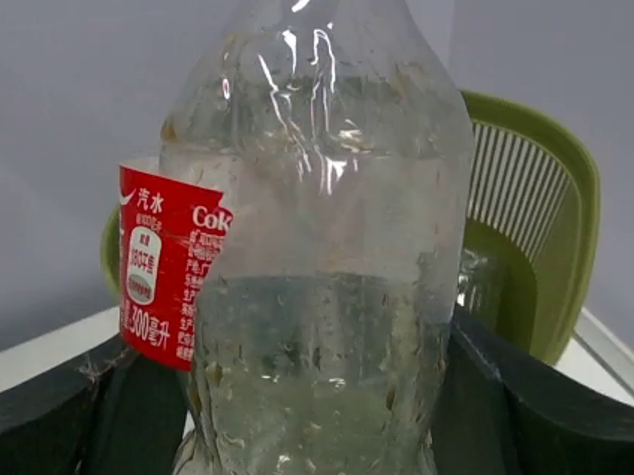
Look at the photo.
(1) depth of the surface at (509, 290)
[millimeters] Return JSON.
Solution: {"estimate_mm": 394}
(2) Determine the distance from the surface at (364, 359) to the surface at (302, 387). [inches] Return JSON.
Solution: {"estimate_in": 0.5}
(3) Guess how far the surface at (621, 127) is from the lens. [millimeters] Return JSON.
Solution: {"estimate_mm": 499}
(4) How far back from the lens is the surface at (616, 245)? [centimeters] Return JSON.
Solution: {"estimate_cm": 55.5}
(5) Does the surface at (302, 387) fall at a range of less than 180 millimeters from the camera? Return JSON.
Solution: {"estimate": true}
